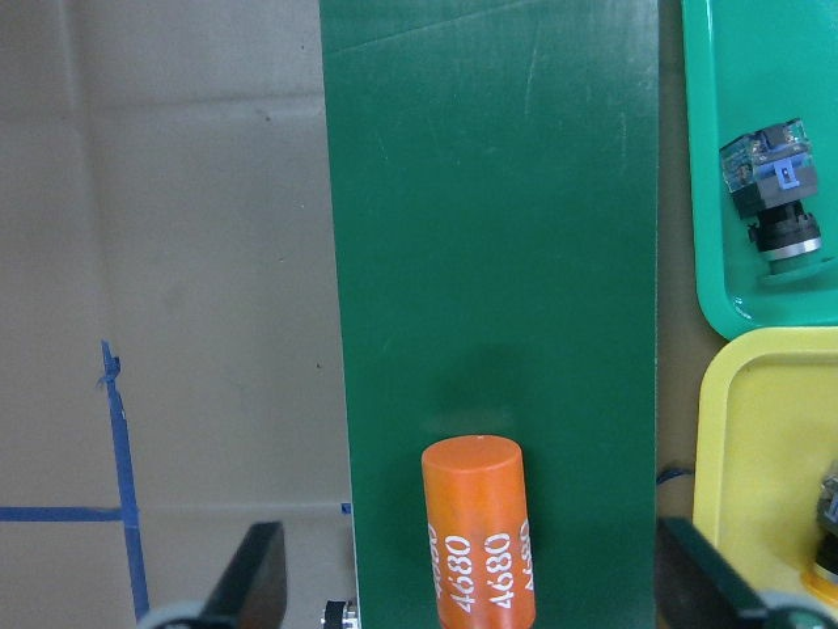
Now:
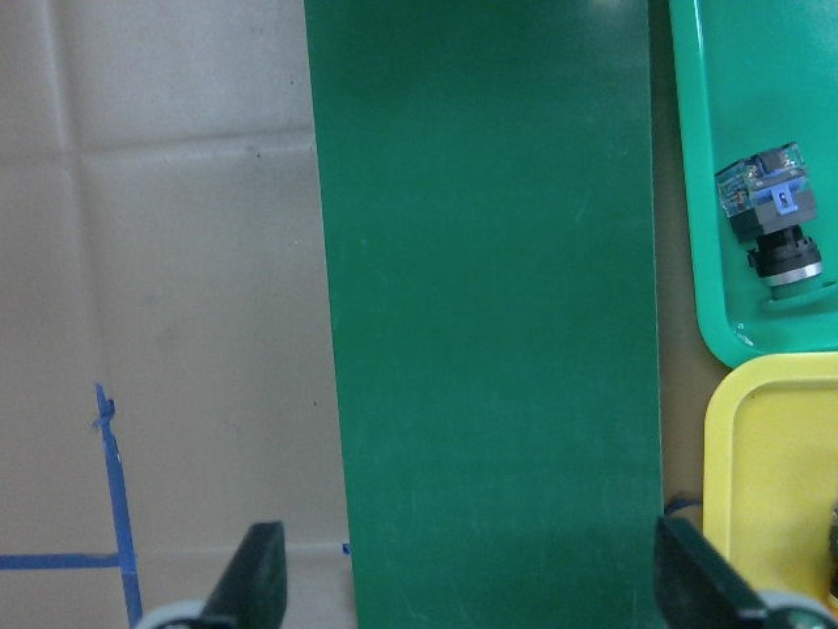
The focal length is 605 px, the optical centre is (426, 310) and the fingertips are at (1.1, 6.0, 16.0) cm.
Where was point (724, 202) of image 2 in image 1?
[727, 177]
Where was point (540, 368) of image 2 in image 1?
[541, 336]
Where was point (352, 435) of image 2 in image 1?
[356, 394]
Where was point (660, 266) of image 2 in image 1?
[661, 242]
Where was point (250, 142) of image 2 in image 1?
[260, 105]
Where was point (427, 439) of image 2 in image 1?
[430, 403]
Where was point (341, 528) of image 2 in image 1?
[340, 488]
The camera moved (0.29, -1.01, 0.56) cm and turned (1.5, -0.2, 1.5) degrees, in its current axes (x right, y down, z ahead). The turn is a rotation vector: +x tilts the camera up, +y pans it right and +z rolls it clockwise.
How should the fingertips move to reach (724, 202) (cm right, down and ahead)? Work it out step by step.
In image 1: (727, 177)
Lens distortion: small
Corrected for the turn = (727, 177) rotated by (-1.5, 0.2, -1.5) degrees = (725, 185)
Disparity in y = 185 - 202 = -17 px
Pixels from centre = 185 - 310 = -125 px
Depth = (focal length · move down - pixels from centre · move ahead) / disparity = (605 · (-1.01) - (-125) · 0.56) / (-17) = (-611.05 - (-70)) / (-17) = -541.05 / (-17) = 31.8 cm
Right of the camera = (x - centre x) · depth / focal length = (724 - 426) · 31.8 / 605 = 15.7 cm
Down from the camera = (y - centre y) · depth / focal length = (202 - 310) · 31.8 / 605 = -5.7 cm
From the fingertips = (right, down, depth) - fingertips = (15.7, -5.7, 31.8) - (1.1, 6.0, 16.0) = (14.6, -11.7, 15.8) cm
Between the fingers? no
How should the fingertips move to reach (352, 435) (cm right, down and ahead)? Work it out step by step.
In image 1: (356, 394)
Lens distortion: small
Corrected for the turn = (356, 394) rotated by (-1.5, 0.2, -1.5) degrees = (360, 412)
Disparity in y = 412 - 435 = -23 px
Pixels from centre = 412 - 310 = 102 px
Depth = (focal length · move down - pixels from centre · move ahead) / disparity = (605 · (-1.01) - 102 · 0.56) / (-23) = (-611.05 - 57.12) / (-23) = -668.17 / (-23) = 29.1 cm
Right of the camera = (x - centre x) · depth / focal length = (352 - 426) · 29.1 / 605 = -3.6 cm
Down from the camera = (y - centre y) · depth / focal length = (435 - 310) · 29.1 / 605 = 6.0 cm
From the fingertips = (right, down, depth) - fingertips = (-3.6, 6.0, 29.1) - (1.1, 6.0, 16.0) = (-4.7, 0.0, 13.1) cm
Between the fingers? no
